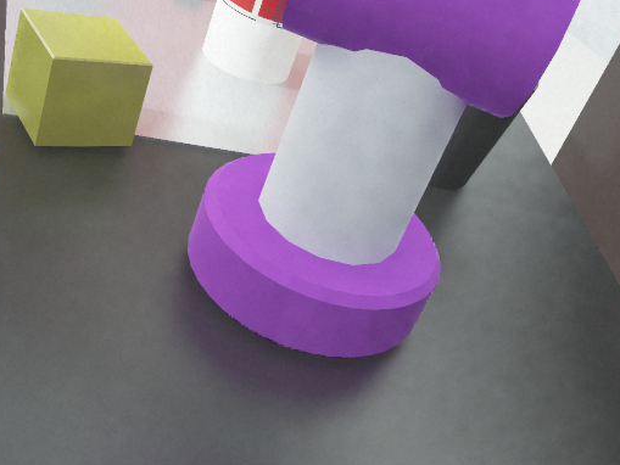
Which of the spot at pixel (251,67) and the cube located at (77,79) is at the front, depth-wise?

the cube located at (77,79)

Estimate the distance from the camera to the spot at pixel (372,23). Measure in centimetres. Round it.

29 cm

Work out how far the cube located at (77,79) is from the spot at pixel (261,212). Measure in centimetres. Round it.

11 cm

